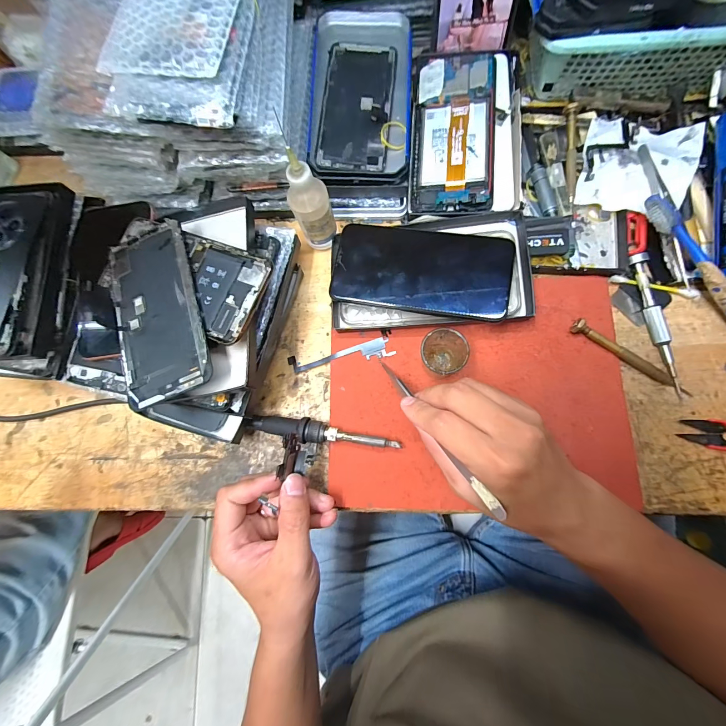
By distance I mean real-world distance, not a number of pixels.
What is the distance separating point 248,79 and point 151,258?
0.156 m

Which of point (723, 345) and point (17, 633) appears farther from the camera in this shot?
point (17, 633)

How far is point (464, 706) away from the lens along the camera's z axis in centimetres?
27.0

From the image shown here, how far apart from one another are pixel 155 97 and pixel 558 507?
38.2cm

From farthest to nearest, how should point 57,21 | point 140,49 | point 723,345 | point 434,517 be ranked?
point 434,517
point 723,345
point 57,21
point 140,49

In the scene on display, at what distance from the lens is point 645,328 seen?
29.9 centimetres

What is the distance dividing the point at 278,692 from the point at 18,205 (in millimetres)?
476

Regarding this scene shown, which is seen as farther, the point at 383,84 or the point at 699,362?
the point at 383,84

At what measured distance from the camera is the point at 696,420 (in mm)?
281

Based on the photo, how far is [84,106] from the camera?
9.49 inches

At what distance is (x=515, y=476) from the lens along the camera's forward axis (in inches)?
8.04

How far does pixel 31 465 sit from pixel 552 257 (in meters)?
0.528

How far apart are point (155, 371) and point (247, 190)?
19.0 centimetres

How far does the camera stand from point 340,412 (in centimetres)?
30.6

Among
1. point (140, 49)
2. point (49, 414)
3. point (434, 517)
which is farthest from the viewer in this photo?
point (434, 517)

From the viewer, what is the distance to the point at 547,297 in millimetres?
308

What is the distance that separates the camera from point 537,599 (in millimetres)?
326

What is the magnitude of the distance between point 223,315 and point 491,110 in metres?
0.303

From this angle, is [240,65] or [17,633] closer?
[240,65]

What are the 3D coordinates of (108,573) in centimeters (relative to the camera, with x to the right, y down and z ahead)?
(-69.9, 57.7, 92.2)

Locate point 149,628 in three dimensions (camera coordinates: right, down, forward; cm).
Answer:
(-56.3, 70.1, 88.9)

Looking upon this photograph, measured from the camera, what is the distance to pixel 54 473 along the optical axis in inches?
12.57

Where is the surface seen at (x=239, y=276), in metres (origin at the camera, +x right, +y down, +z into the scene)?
(-0.098, -0.069, 0.267)
